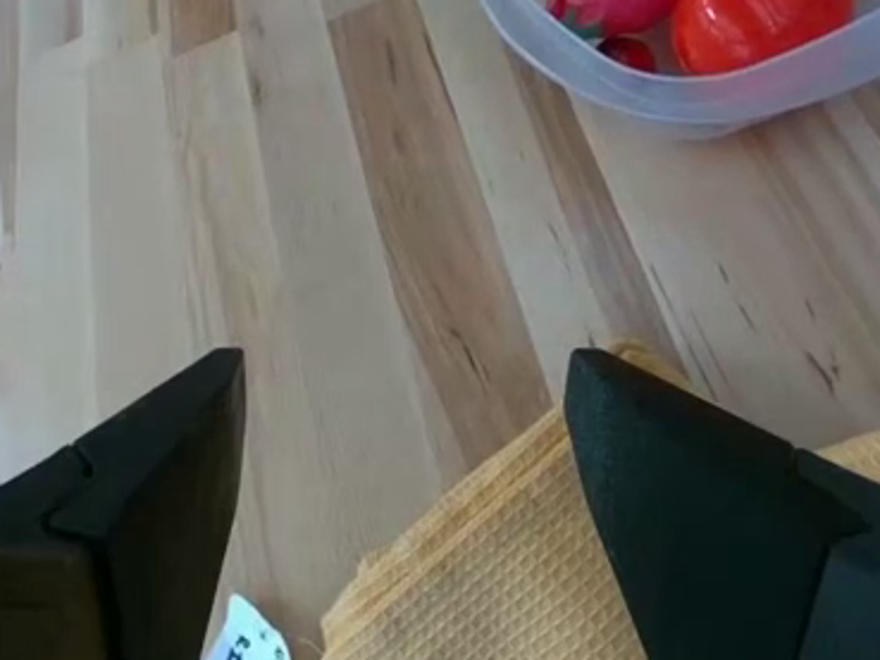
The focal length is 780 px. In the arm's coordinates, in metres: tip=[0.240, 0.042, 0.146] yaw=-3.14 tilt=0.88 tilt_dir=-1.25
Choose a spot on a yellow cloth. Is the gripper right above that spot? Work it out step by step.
Yellow cloth: pixel (485, 596)
Spot straight below the gripper: (548, 514)
Error right in the picture ≈ -0.020 m
Error up in the picture ≈ -0.020 m
Picture right, in the arm's axes = (cos(yaw), sin(yaw)) = (cos(-3.14), sin(-3.14)) = (-1.000, -0.002)
Picture up, in the arm's axes = (-sin(yaw), cos(yaw)) = (0.002, -1.000)
Move = error right × picture right + error up × picture up = -0.020 × (-1.000, -0.002) + (-0.020) × (0.002, -1.000) = (0.020, 0.020) m
New position = tip + move = (0.240, 0.042) + (0.020, 0.020) = (0.260, 0.062) m
Distance to move = √(0.020² + 0.020²) = 0.028 m
Lined up (within 0.02 m)? 0.028 ≥ 0.02, so no
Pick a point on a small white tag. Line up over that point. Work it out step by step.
Small white tag: pixel (242, 639)
Spot straight below the gripper: (548, 514)
Error right in the picture ≈ -0.114 m
Error up in the picture ≈ -0.031 m
Picture right, in the arm's axes = (cos(yaw), sin(yaw)) = (cos(-3.14), sin(-3.14)) = (-1.000, -0.002)
Picture up, in the arm's axes = (-sin(yaw), cos(yaw)) = (0.002, -1.000)
Move = error right × picture right + error up × picture up = -0.114 × (-1.000, -0.002) + (-0.031) × (0.002, -1.000) = (0.114, 0.031) m
New position = tip + move = (0.240, 0.042) + (0.114, 0.031) = (0.354, 0.073) m
Distance to move = √(0.114² + 0.031²) = 0.118 m
Lined up already (within 0.02 m)? 0.118 ≥ 0.02, so no
